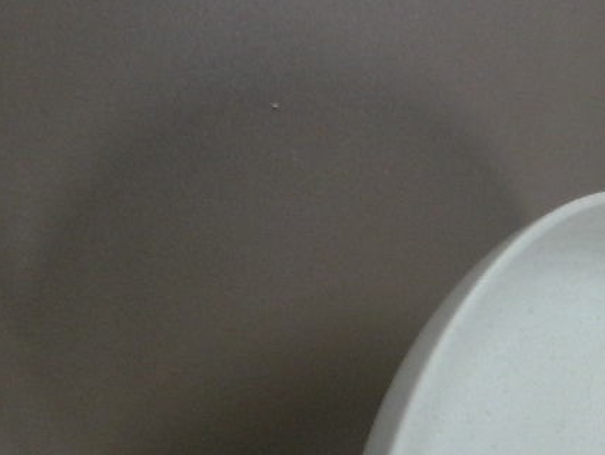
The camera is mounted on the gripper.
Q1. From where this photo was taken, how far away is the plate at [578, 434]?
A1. Depth: 0.217m.

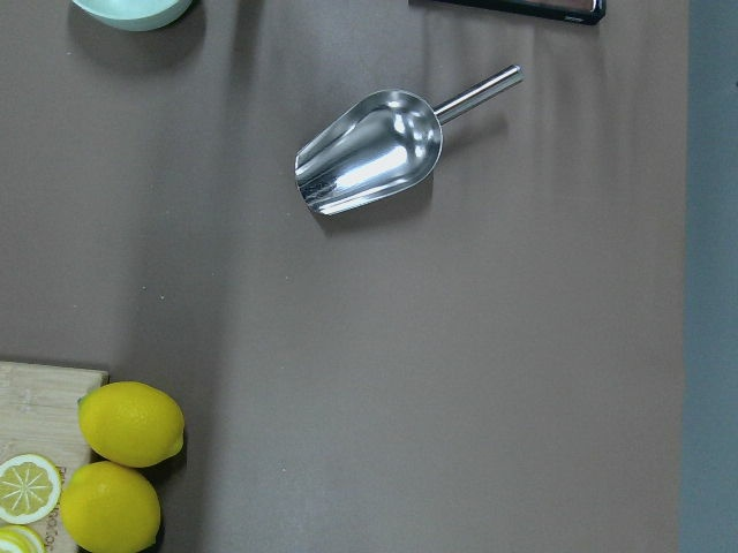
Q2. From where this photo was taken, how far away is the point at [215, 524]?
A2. Depth: 0.485m.

